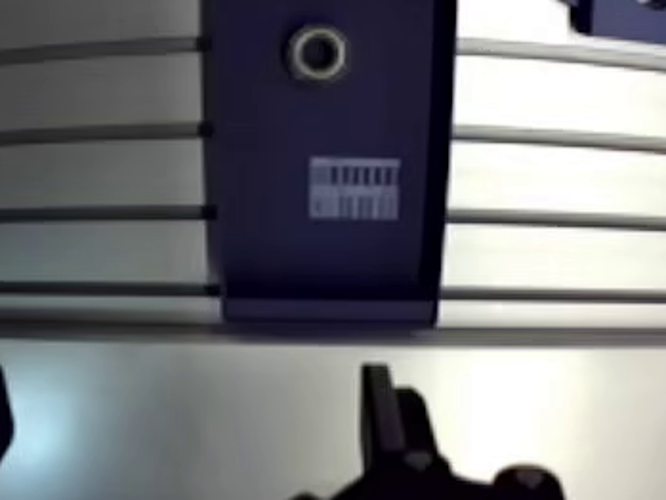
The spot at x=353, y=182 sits 41.6cm from the camera.
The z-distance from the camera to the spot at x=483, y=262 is 44.1cm.
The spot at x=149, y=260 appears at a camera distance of 44.0cm.
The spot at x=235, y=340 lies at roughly 44.8cm from the camera.
